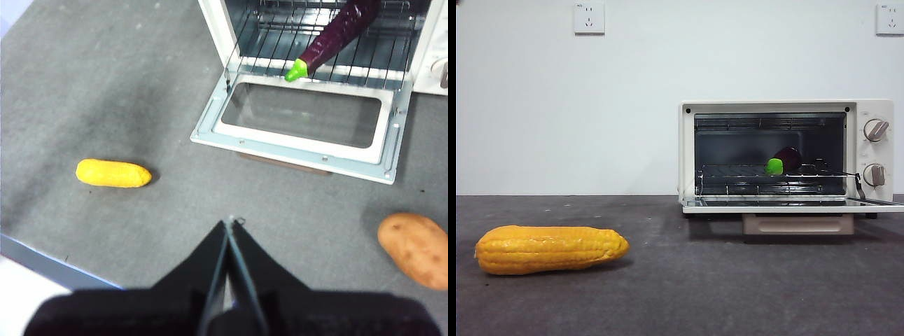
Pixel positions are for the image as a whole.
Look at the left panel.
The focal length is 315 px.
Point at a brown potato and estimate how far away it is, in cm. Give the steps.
Position in the image: (418, 250)
Edges: (412, 213), (412, 278)
Apparent span = 278 - 213 = 65 px
Real span ~ 7.2 cm
Distance from the camera = focal length * real span / apparent span = 315 * 7.2 / 65 = 34.9 cm
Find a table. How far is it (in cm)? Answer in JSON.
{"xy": [105, 84], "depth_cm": 65.9}
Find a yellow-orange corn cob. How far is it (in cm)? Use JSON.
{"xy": [113, 173], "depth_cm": 50.5}
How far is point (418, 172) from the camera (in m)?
0.43
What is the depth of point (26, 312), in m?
0.48
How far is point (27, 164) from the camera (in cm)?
61.4
